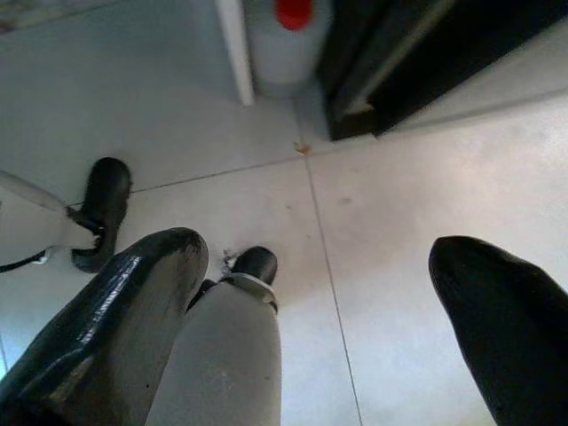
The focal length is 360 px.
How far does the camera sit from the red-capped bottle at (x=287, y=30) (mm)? From the lens, the red-capped bottle at (x=287, y=30) is about 429 mm away.
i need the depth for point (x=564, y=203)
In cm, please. Seen from the camera, point (x=564, y=203) lies at a depth of 68.7 cm.
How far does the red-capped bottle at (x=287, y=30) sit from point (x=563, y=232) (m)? Straight-line distance, point (x=563, y=232) to the red-capped bottle at (x=287, y=30): 0.647 m.
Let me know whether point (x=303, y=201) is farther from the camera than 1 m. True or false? False
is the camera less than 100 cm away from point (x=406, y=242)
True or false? True
